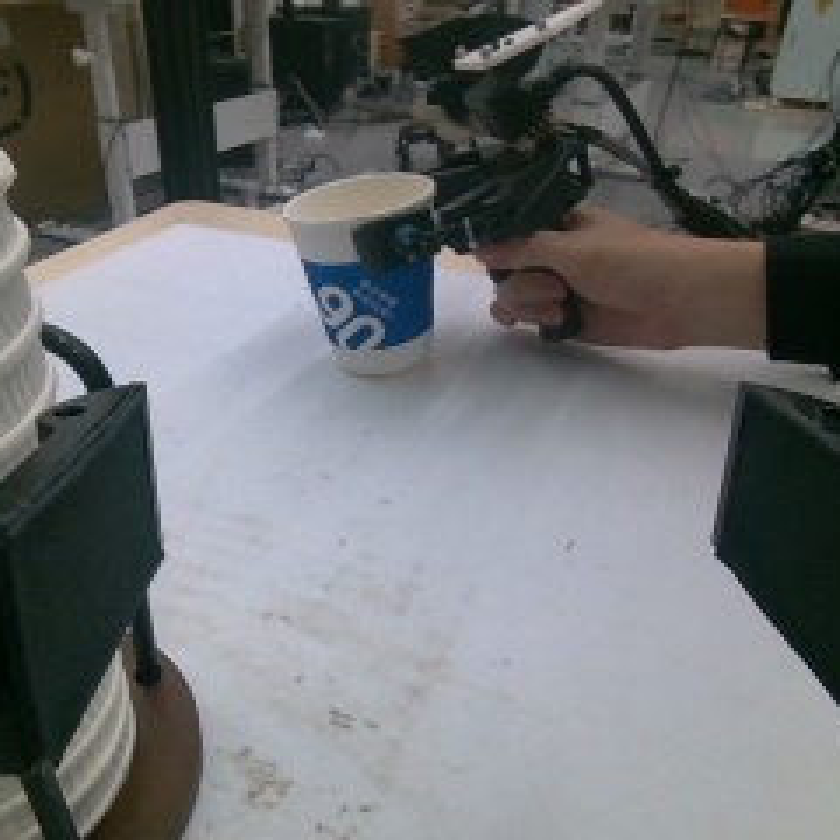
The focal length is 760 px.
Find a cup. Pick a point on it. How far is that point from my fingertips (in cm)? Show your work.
Where the fingertips would meet: pixel (436, 469), depth ≈ 11.4 cm
Cup: pixel (372, 306), depth ≈ 39.6 cm
Ahead = object depth - fingertip depth = 39.6 - 11.4 = 28.2 cm
Right of the fingertips ≈ -0.9 cm
Down from the fingertips ≈ -6.6 cm
Total distance = √(ahead² + right² + down²) = √(28.2² + (-0.9)² + (-6.6)²) = 29.0 cm
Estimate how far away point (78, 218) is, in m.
2.57
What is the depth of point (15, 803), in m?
0.17
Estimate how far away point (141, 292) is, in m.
0.52
